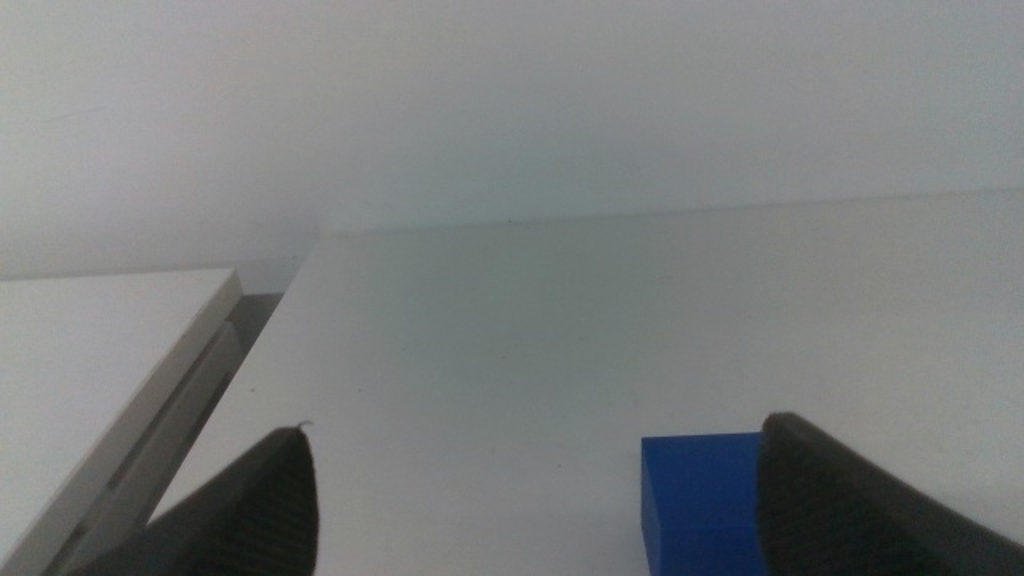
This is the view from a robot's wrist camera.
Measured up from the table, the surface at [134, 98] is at 0.131m.
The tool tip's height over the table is 0.173m.
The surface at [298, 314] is 0.000m above the table.
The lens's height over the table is 0.258m.
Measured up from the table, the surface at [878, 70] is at 0.109m.
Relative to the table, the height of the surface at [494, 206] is 0.017m.
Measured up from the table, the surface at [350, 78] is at 0.134m.
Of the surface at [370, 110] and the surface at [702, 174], the surface at [370, 110] is higher.
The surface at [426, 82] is 0.127m above the table.
